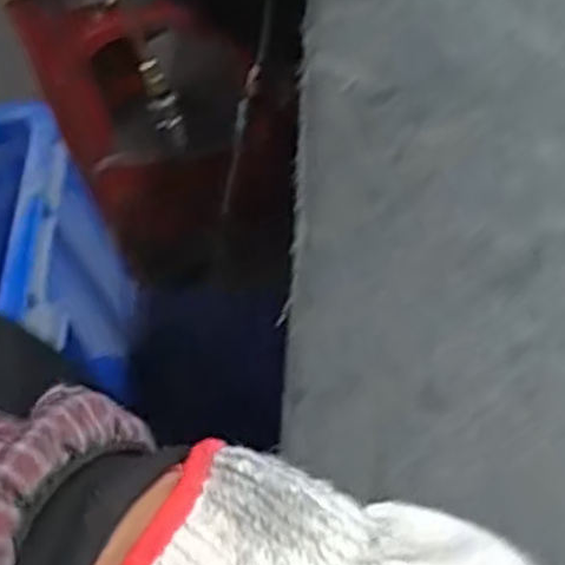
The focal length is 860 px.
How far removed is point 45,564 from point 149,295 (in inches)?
26.79

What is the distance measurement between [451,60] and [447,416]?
17.9cm

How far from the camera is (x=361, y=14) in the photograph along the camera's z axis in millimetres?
424

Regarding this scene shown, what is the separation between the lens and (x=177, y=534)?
19.6 centimetres

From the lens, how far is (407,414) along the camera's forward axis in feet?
1.010

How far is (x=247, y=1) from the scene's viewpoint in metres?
1.010

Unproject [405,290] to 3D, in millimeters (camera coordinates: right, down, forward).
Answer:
(48, 3, 334)

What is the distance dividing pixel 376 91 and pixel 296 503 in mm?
235

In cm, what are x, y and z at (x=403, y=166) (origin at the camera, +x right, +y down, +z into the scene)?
(5.3, -5.0, 37.0)

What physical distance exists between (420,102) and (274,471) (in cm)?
22.2

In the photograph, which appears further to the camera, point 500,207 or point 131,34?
point 131,34

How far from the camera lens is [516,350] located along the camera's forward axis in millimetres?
315

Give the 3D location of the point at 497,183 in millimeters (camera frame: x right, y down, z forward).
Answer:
(91, -42, 357)

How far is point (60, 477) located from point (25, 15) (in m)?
0.843

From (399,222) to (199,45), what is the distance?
78.6 cm

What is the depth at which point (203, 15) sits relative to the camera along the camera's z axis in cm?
99.8

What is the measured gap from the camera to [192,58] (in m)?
1.101

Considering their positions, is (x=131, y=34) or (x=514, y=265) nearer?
(x=514, y=265)

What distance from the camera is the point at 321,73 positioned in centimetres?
41.0

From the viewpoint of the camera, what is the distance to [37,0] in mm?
920
